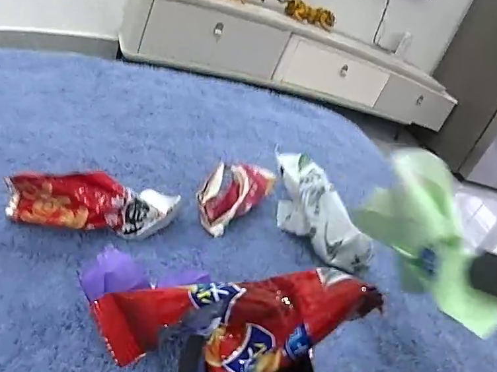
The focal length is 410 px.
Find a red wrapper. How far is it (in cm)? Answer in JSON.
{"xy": [68, 209], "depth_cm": 22.3}
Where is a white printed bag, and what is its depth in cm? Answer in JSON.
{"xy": [319, 219], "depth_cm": 27.0}
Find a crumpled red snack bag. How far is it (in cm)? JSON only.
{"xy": [253, 324], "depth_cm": 10.9}
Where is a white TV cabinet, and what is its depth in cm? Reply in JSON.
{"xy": [286, 47], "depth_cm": 152.5}
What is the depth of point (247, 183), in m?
0.28
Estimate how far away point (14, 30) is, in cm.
133.2
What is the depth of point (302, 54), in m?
1.57
